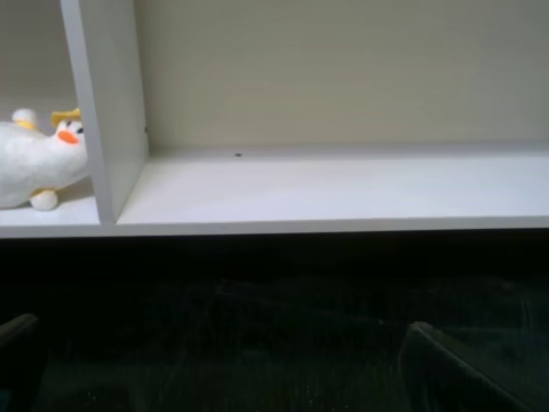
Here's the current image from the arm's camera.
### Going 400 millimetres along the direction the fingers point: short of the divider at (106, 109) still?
No

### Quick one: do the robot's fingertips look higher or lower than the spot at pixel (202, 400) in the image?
The robot's fingertips are higher in the image.

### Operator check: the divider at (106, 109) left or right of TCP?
Pretty sure it's left.

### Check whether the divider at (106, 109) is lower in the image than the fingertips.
No.

